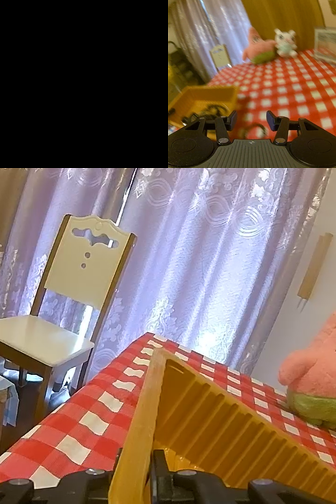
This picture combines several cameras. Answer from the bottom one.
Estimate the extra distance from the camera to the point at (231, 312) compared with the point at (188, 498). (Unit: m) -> 1.44
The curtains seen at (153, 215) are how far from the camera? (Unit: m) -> 1.51
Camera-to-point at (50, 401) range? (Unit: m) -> 1.43
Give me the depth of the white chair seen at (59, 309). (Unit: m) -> 1.61
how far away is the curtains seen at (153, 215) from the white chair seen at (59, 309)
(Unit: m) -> 0.62
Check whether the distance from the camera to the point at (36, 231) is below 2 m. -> Yes.
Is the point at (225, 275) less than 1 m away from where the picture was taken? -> No.
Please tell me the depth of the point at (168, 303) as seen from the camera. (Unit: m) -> 1.57
